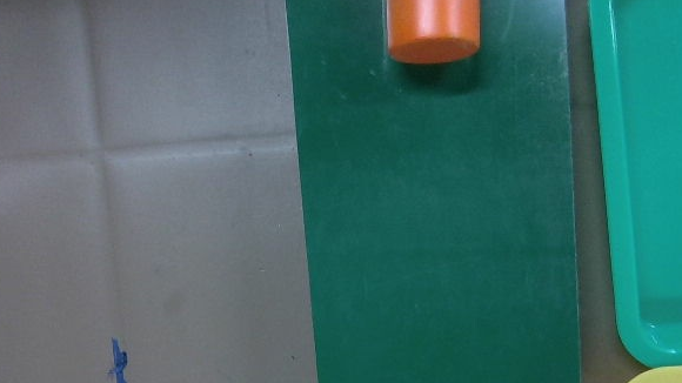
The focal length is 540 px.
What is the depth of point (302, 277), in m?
0.383
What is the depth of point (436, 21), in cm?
26.0
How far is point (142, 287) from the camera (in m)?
0.394
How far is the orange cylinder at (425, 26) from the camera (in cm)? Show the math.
Real size ≈ 4.6 cm
Edges: (387, 26), (479, 26)
Size in the image = 479 - 387 = 92 px
Distance = focal length × real size / size in the image = 540 × 4.6 / 92 = 27.0 cm
